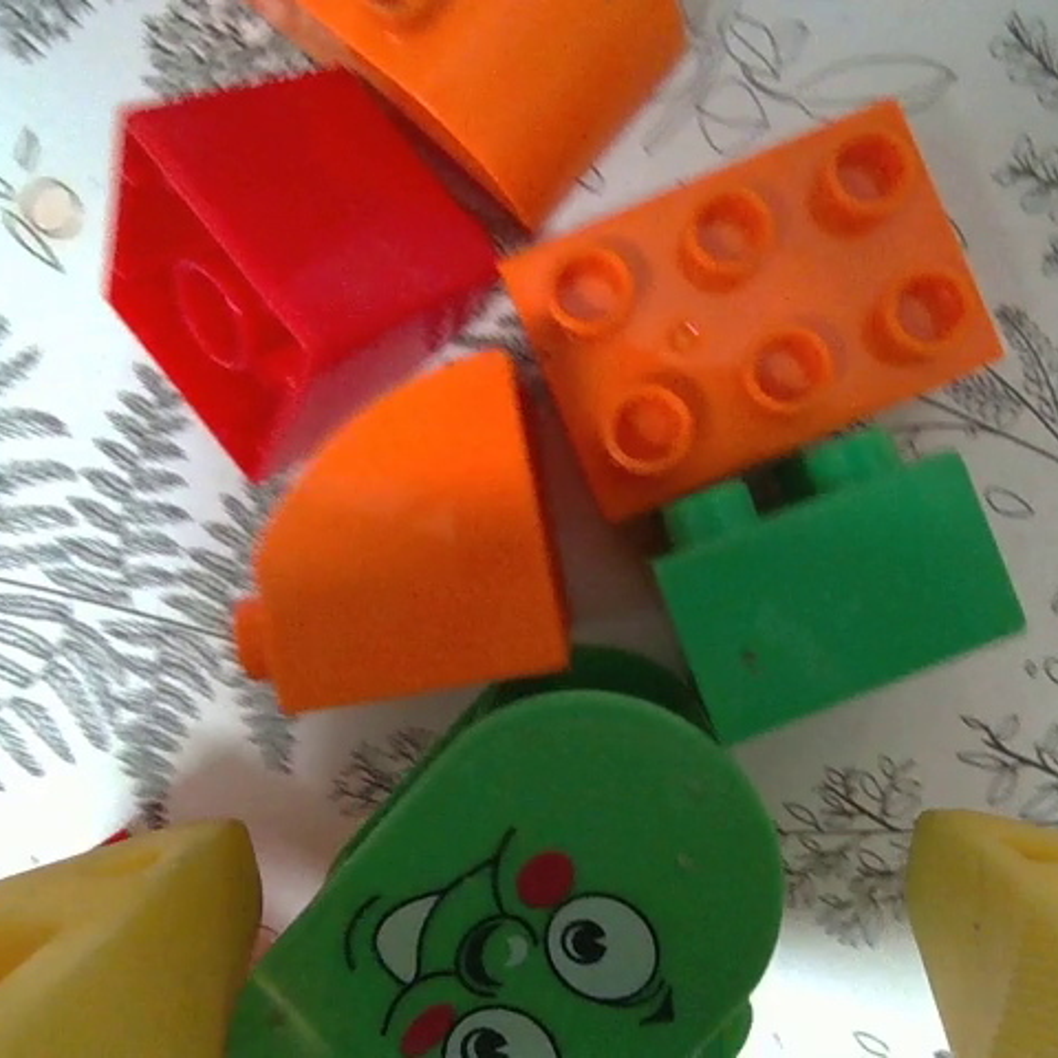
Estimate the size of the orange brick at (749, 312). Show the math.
Physical span ≈ 4.7 cm
Opposite edges: (555, 394), (951, 228)
Span in pixels = √((951 - 555)² + (394 - 228)²) = 429 px
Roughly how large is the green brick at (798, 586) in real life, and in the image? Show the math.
Physical span ≈ 3.2 cm
Opposite edges: (677, 633), (985, 514)
Span in pixels = √((985 - 677)² + (633 - 514)²) = 330 px
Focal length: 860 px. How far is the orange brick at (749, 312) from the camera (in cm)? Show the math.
Depth = focal length × physical span / span in pixels = 860 × 4.7 / 429 = 9.4 cm
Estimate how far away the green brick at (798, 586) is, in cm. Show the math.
Depth = focal length × physical span / span in pixels = 860 × 3.2 / 330 = 8.3 cm
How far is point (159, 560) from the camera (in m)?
0.115
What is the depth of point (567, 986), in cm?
7.4
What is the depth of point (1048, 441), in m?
0.112
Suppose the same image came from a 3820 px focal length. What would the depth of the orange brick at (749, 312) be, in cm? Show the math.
Depth = focal length × physical span / span in pixels = 3820 × 4.7 / 429 = 41.9 cm
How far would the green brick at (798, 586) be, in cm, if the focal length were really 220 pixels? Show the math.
Depth = focal length × physical span / span in pixels = 220 × 3.2 / 330 = 2.1 cm
